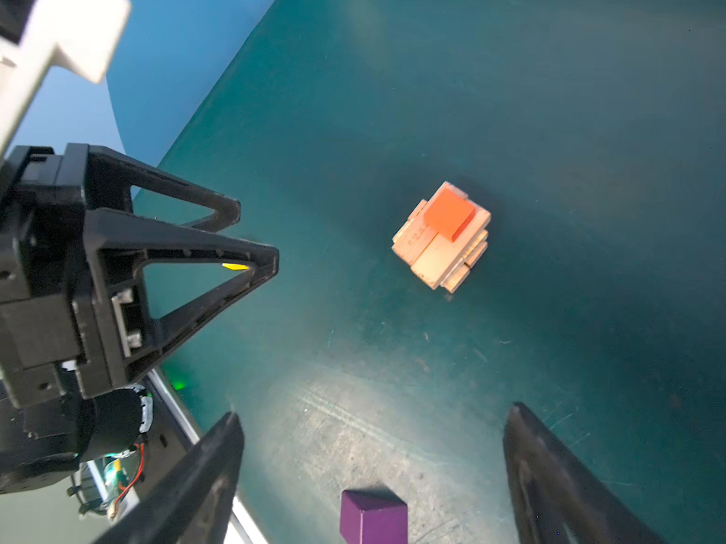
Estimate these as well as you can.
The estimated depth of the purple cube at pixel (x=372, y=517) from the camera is 25 cm.
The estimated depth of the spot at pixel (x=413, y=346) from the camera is 29 cm.
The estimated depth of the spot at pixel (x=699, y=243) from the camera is 24 cm.
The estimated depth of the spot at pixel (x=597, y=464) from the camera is 23 cm.
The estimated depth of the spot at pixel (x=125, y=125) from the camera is 46 cm.
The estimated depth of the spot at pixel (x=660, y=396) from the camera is 23 cm.
